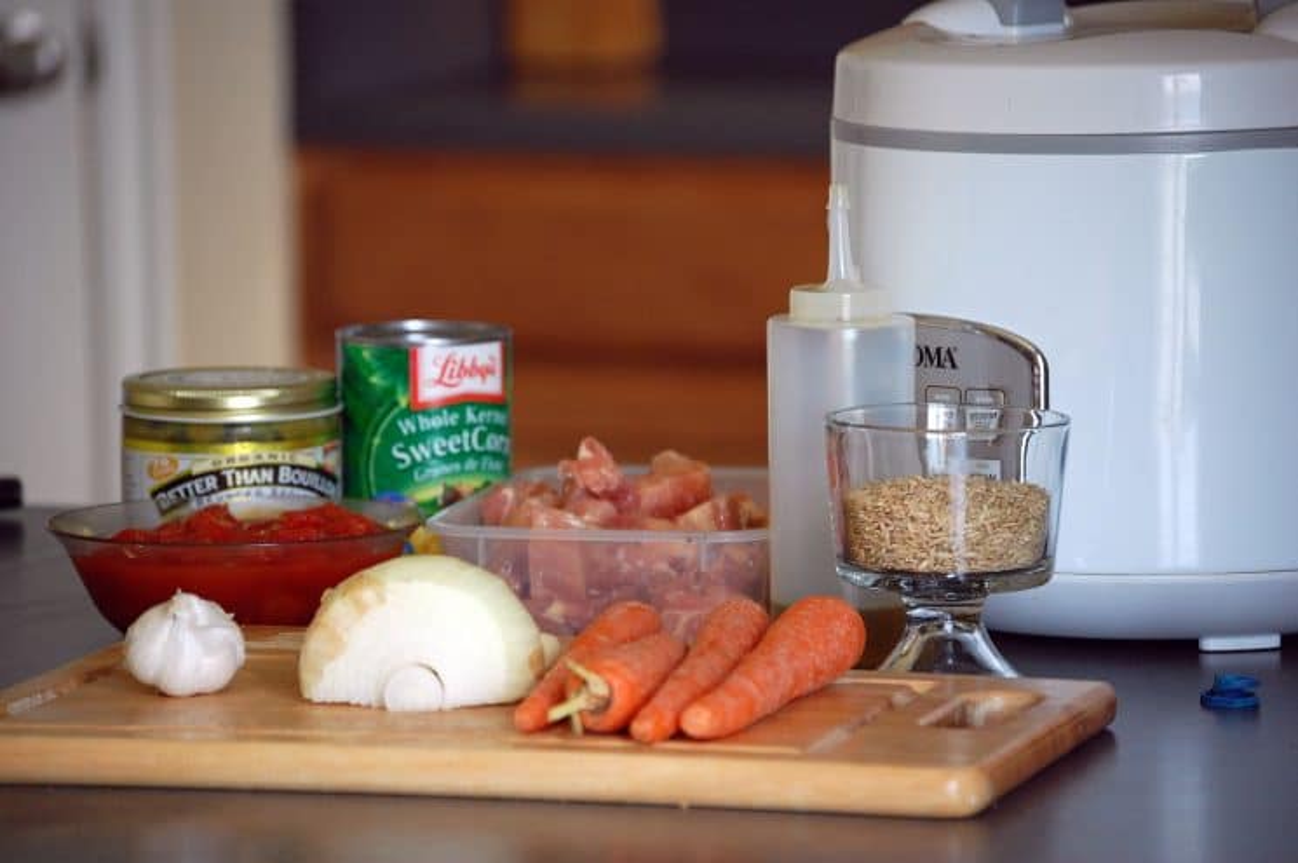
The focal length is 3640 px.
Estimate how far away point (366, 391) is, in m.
1.580
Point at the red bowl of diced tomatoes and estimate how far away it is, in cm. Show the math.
Location: (230, 553)
Edge pixels: (74, 560), (405, 543)
Span in the image = sqrt((405 - 74)^2 + (560 - 543)^2) = 331 px
Real span ≈ 13.3 cm
Distance = focal length * real span / span in the image = 3640 * 13.3 / 331 = 146.3 cm
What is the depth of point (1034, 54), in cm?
147.0
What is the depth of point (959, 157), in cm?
147.9
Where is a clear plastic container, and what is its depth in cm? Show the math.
Location: (615, 558)
Edge pixels: (445, 551), (769, 562)
Span in the image = sqrt((769 - 445)^2 + (562 - 551)^2) = 324 px
Real span ≈ 13.0 cm
Distance = focal length * real span / span in the image = 3640 * 13.0 / 324 = 146.0 cm
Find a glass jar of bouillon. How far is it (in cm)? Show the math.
Location: (230, 434)
Edge pixels: (122, 440), (340, 431)
Span in the image = sqrt((340 - 122)^2 + (440 - 431)^2) = 218 px
Real span ≈ 9.2 cm
Distance = focal length * real span / span in the image = 3640 * 9.2 / 218 = 153.6 cm
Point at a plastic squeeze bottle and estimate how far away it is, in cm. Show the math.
Location: (823, 382)
Edge pixels: (781, 609), (844, 187)
Span in the image = sqrt((844 - 781)^2 + (609 - 187)^2) = 427 px
Real span ≈ 17.0 cm
Distance = focal length * real span / span in the image = 3640 * 17.0 / 427 = 144.9 cm
